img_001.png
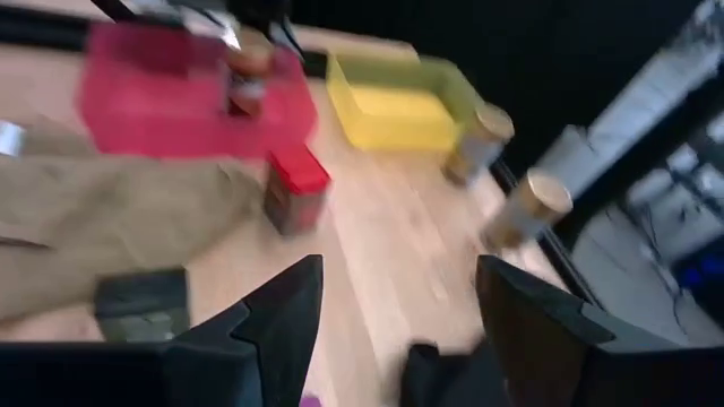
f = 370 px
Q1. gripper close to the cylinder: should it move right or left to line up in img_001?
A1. Right

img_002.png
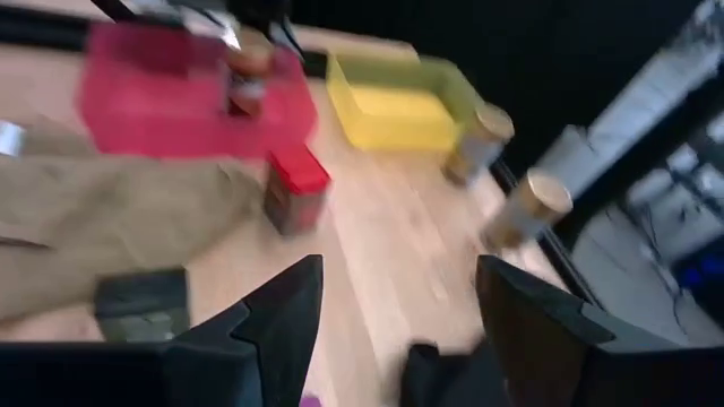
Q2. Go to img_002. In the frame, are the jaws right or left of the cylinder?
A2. Left

